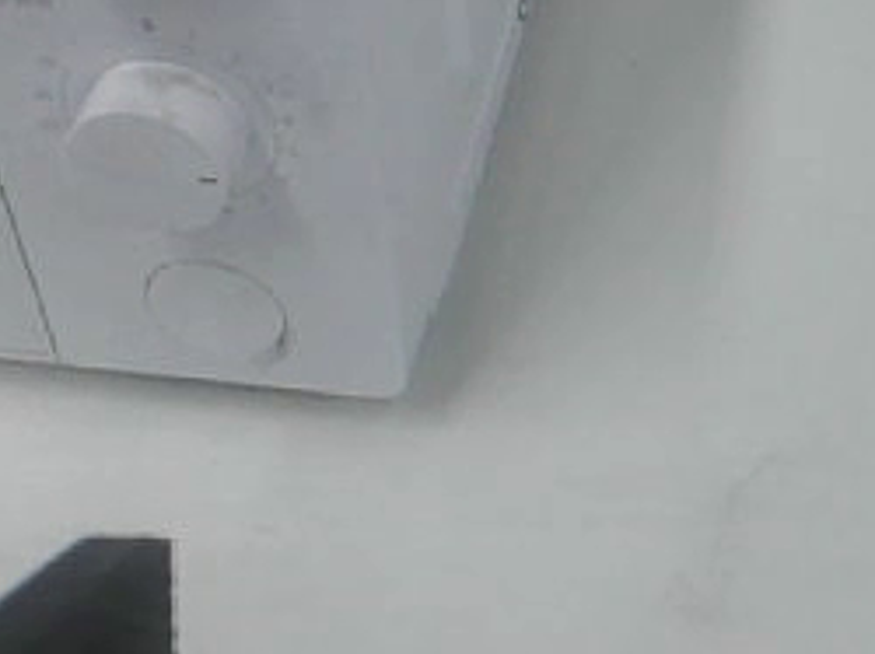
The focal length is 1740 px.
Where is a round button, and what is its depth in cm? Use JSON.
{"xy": [215, 309], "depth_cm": 42.9}
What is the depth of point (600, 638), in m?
0.42
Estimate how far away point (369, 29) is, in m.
0.37
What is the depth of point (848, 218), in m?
0.52
